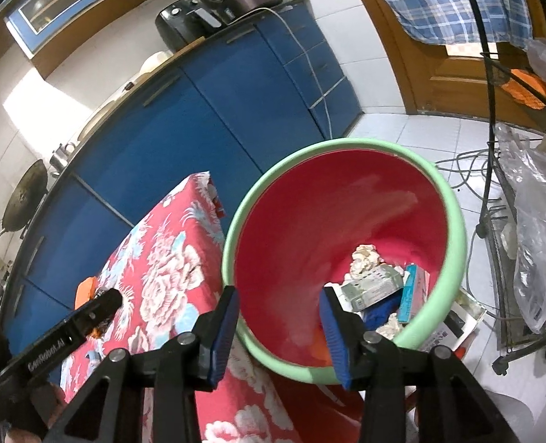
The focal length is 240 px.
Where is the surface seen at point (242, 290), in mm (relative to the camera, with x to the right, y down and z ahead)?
(-35, 80, 267)

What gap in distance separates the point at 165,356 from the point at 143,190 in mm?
726

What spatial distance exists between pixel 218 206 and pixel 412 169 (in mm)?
376

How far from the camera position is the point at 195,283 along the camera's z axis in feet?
0.729

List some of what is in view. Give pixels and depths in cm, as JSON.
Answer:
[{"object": "bin", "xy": [344, 223], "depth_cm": 36.0}]

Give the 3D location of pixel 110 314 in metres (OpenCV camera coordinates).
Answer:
(-0.136, 0.075, 0.154)

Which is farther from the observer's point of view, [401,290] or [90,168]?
[90,168]

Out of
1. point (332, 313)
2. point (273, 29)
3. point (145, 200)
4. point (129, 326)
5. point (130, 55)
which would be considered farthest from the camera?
point (130, 55)

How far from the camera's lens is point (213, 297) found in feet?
0.697

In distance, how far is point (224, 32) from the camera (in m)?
0.667

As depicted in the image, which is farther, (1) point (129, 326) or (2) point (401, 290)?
(2) point (401, 290)

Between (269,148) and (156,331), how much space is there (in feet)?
2.742

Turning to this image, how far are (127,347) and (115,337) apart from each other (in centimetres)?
5.2

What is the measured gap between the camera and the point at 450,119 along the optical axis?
87.6cm

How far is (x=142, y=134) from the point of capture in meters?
0.624

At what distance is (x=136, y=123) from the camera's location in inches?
23.72

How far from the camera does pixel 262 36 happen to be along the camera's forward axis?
0.764m
